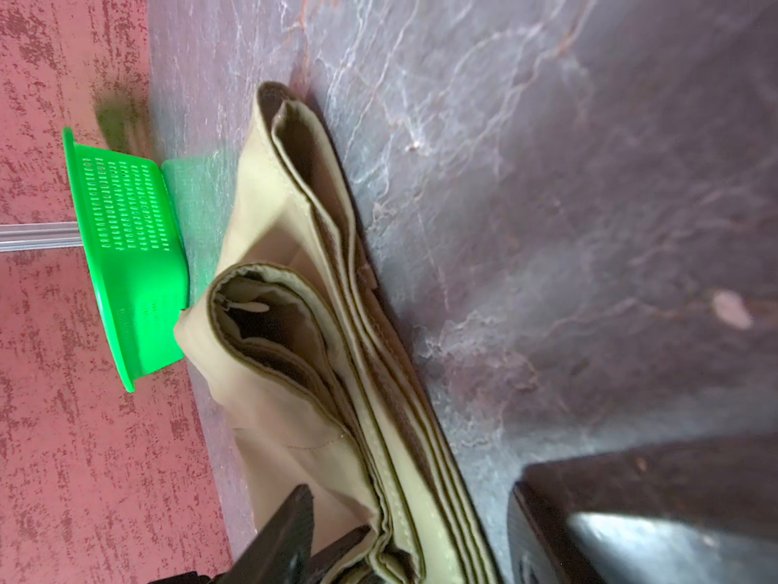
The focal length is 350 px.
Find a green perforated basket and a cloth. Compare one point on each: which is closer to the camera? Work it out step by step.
Green perforated basket: pixel (135, 255), depth ≈ 43.2 cm
Cloth: pixel (278, 310), depth ≈ 15.1 cm
Compare the depths: 15.1 < 43.2
Closer: cloth
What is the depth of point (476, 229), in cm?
9.1
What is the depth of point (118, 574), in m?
0.63
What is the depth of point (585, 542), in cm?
8.3
